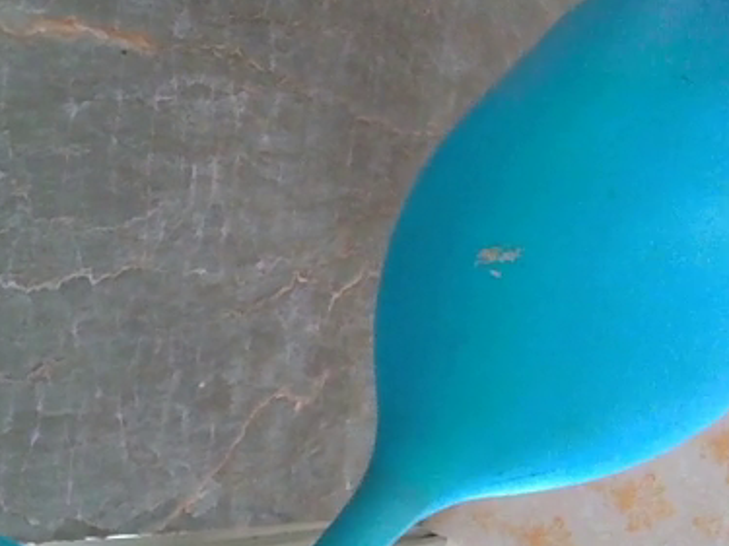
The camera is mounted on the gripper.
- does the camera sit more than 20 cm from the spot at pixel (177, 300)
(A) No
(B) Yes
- (B)
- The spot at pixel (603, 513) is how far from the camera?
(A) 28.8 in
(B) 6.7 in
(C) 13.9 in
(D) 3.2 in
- (A)
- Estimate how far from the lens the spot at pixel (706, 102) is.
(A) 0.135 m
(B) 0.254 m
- (A)
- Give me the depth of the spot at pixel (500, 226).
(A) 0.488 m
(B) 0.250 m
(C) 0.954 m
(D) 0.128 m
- (D)
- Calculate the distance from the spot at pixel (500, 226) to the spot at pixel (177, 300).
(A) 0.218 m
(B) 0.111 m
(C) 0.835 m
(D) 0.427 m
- (A)
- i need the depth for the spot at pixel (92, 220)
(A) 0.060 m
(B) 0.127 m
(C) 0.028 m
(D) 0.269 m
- (D)
